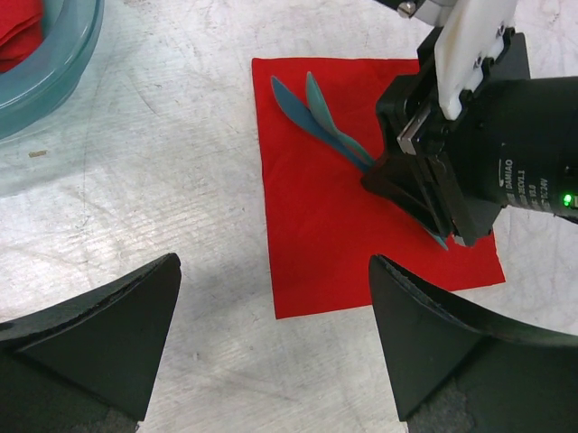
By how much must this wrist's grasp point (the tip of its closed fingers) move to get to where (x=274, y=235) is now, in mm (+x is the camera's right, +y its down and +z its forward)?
(-5, -6, 114)

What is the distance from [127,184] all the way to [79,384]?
0.19m

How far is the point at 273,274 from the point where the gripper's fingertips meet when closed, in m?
0.11

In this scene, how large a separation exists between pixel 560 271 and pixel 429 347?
0.33 meters

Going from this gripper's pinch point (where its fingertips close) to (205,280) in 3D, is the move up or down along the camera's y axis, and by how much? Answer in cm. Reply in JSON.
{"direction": "down", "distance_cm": 2.5}

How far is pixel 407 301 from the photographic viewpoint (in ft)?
0.33

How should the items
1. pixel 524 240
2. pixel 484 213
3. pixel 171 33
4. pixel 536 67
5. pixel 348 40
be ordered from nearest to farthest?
pixel 484 213 → pixel 171 33 → pixel 348 40 → pixel 524 240 → pixel 536 67

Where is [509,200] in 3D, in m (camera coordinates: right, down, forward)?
(0.099, -0.009, 0.156)

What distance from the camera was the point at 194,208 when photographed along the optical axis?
0.25 metres

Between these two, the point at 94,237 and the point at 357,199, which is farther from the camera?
the point at 357,199

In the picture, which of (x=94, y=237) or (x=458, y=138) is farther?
(x=94, y=237)

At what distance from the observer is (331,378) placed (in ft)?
0.87

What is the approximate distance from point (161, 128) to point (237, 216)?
8.3 centimetres

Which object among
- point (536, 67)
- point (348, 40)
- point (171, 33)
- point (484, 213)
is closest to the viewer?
point (484, 213)

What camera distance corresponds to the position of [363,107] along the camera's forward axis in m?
0.29

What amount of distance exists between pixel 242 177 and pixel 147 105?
0.08 metres

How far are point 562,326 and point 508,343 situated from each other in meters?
0.35

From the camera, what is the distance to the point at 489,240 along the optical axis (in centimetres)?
31.1

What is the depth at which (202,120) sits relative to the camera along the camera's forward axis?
25.9 cm

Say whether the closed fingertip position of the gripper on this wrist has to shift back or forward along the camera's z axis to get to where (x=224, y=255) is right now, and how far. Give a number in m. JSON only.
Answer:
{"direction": "forward", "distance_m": 0.104}

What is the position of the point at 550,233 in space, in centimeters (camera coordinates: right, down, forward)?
(24.8, 1.2, 33.1)

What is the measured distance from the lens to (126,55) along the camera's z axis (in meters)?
0.25

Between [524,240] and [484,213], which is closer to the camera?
[484,213]

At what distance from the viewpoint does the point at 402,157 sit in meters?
0.19

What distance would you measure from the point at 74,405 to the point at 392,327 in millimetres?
91

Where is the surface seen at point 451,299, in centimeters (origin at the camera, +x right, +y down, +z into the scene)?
(4.3, 2.1, 9.3)

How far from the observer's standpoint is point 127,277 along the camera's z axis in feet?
0.37
